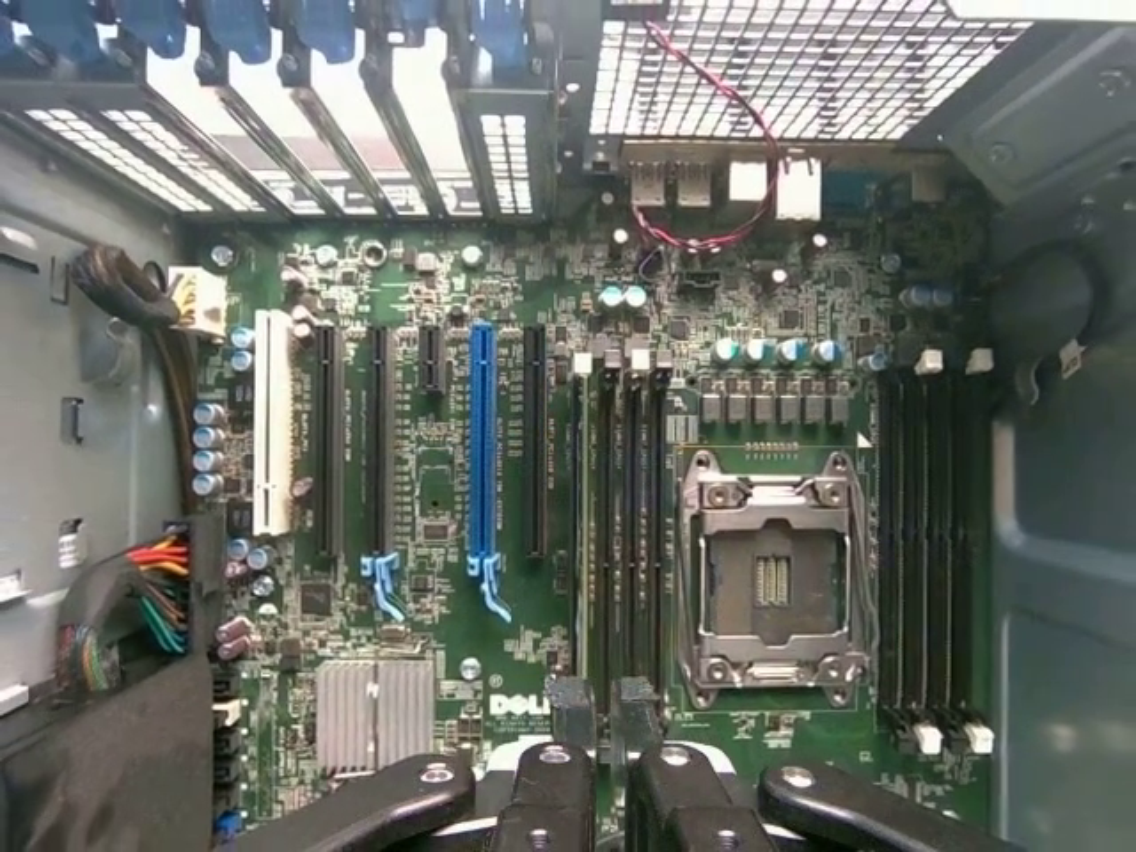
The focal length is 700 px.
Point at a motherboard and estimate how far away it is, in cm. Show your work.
Position in the image: (519, 460)
Edge pixels: (227, 514), (981, 502)
Size in pixels = √((981 - 227)² + (514 - 502)²) = 754 px
Actual size ≈ 30.7 cm
Distance from the camera = focal length × actual size / size in pixels = 700 × 30.7 / 754 = 28.5 cm
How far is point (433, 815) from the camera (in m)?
0.08
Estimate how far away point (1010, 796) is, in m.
0.28
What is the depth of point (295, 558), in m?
0.28
